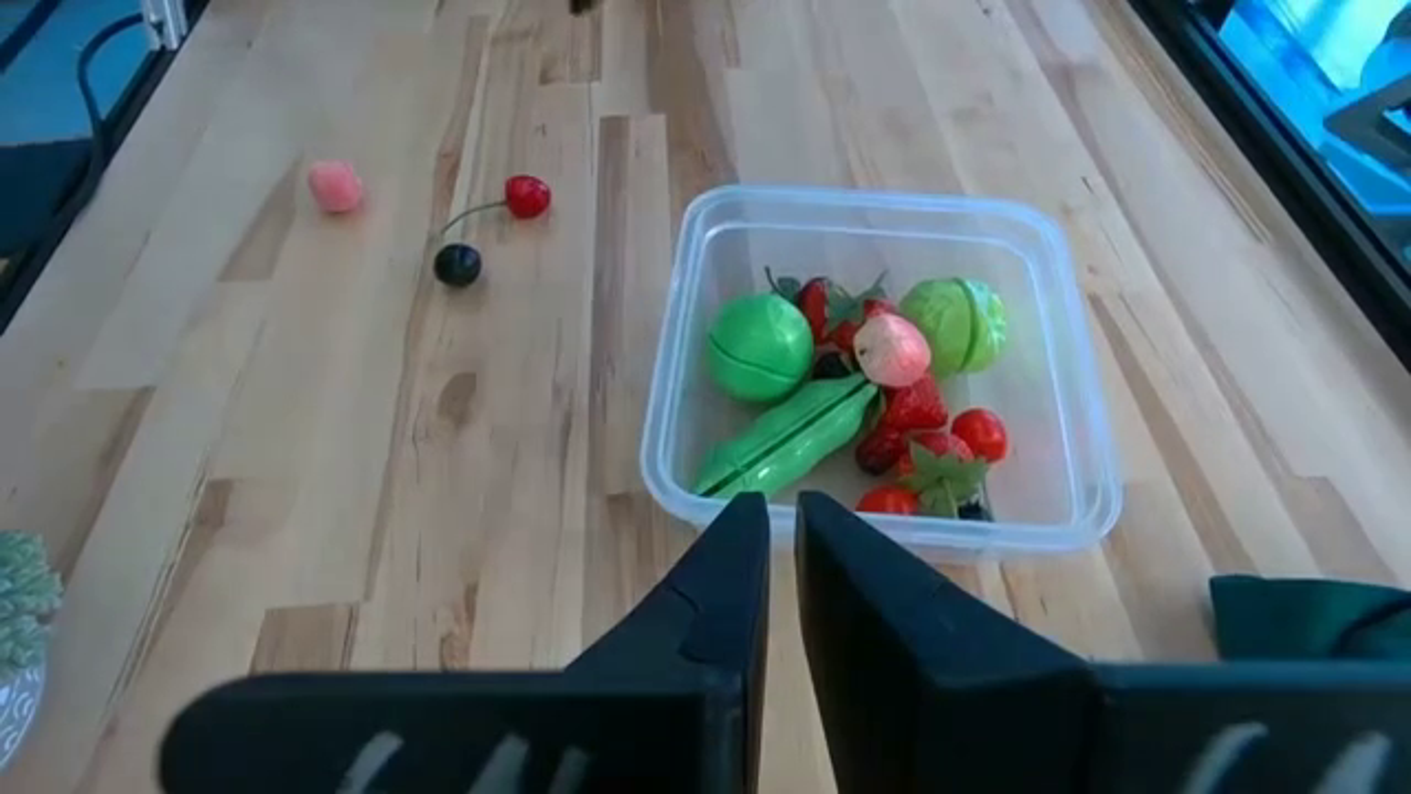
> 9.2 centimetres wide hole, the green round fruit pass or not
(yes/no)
yes
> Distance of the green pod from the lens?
33.8 centimetres from the camera.
